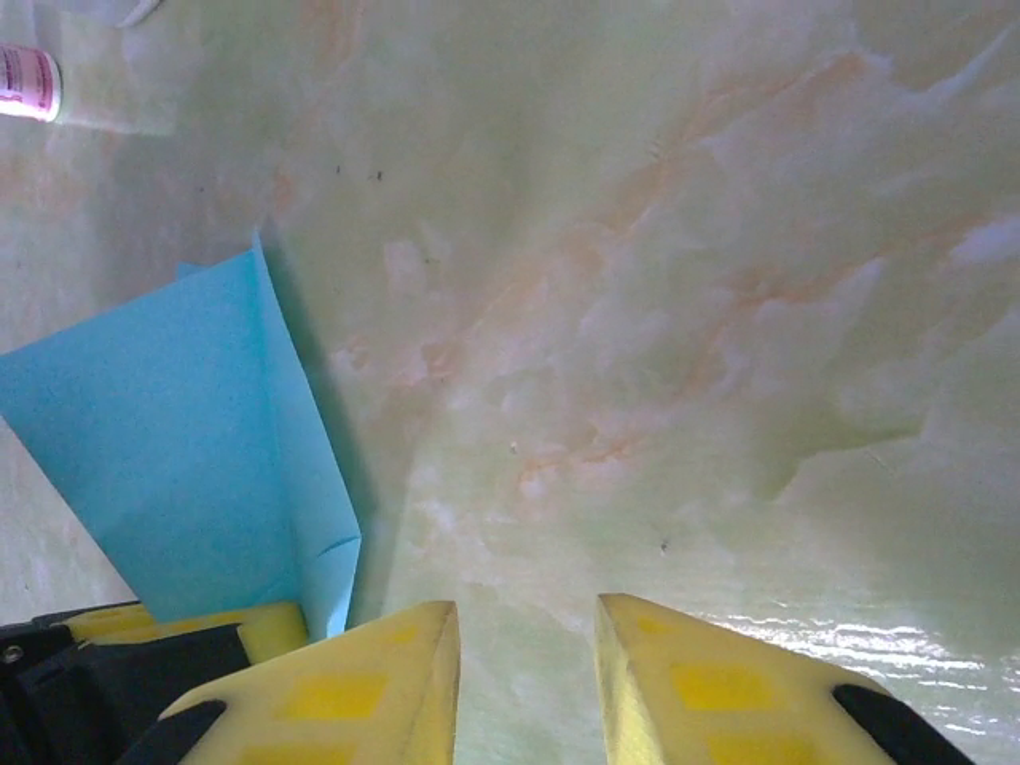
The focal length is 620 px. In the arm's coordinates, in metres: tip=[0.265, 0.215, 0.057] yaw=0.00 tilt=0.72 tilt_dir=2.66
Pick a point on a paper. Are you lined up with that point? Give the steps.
Paper: at (164, 413)
Where the gripper would land, going straight down: (660, 534)
Error right in the picture ≈ -0.149 m
Error up in the picture ≈ 0.018 m
Picture right, in the arm's axes = (cos(yaw), sin(yaw)) = (cos(0.00), sin(0.00)) = (1.000, 0.000)
Picture up, in the arm's axes = (-sin(yaw), cos(yaw)) = (0.000, 1.000)
Move = error right * picture right + error up * picture up = -0.149 * (1.000, 0.000) + 0.018 * (0.000, 1.000) = (-0.149, 0.018) m
Goal = tip + move = (0.265, 0.215) + (-0.149, 0.018) = (0.116, 0.233) m
Distance to move = sqrt((-0.149)^2 + 0.018^2) = 0.150 m
Lined up (within 0.02 m)? 0.150 >= 0.02, so no
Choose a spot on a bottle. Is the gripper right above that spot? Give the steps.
Bottle: at (29, 75)
Where the gripper would land, going straight down: (660, 534)
Error right in the picture ≈ -0.277 m
Error up in the picture ≈ 0.151 m
Picture right, in the arm's axes = (cos(yaw), sin(yaw)) = (cos(0.00), sin(0.00)) = (1.000, 0.000)
Picture up, in the arm's axes = (-sin(yaw), cos(yaw)) = (0.000, 1.000)
Move = error right * picture right + error up * picture up = -0.277 * (1.000, 0.000) + 0.151 * (0.000, 1.000) = (-0.277, 0.151) m
Goal = tip + move = (0.265, 0.215) + (-0.277, 0.151) = (-0.012, 0.366) m
Distance to move = sqrt((-0.277)^2 + 0.151^2) = 0.315 m
Lined up (within 0.02 m)? 0.315 >= 0.02, so no
